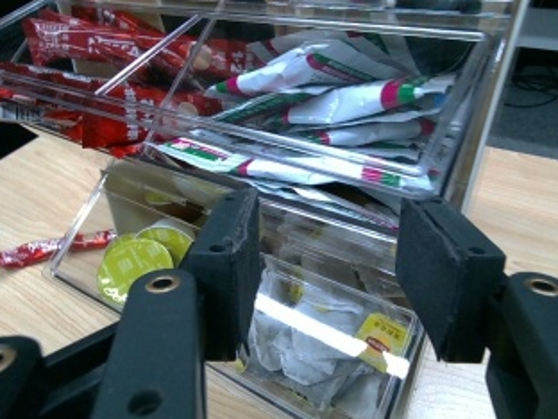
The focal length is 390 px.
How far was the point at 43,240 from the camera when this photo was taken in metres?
0.428

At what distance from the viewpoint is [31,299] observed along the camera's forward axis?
0.391m

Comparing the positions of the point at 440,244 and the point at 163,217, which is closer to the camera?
the point at 440,244

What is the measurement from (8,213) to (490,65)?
1.805ft

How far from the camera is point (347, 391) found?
22.8cm

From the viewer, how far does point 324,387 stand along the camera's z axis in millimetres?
230

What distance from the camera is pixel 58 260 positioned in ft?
0.984

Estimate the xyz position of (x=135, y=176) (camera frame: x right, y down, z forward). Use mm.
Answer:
(-109, -25, 301)

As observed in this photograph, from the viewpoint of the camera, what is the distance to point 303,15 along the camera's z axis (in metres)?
0.181

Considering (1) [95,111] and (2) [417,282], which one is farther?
(1) [95,111]

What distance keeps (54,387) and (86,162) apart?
0.555m

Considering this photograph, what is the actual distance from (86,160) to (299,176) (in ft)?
1.641

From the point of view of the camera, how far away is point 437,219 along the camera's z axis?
0.281ft

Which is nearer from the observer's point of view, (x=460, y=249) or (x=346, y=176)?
(x=460, y=249)

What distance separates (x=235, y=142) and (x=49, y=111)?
10.0 cm

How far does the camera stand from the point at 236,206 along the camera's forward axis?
0.094 meters

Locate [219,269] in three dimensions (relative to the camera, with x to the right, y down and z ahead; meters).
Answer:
(-0.011, 0.011, 0.075)

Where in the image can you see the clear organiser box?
(456, 108)
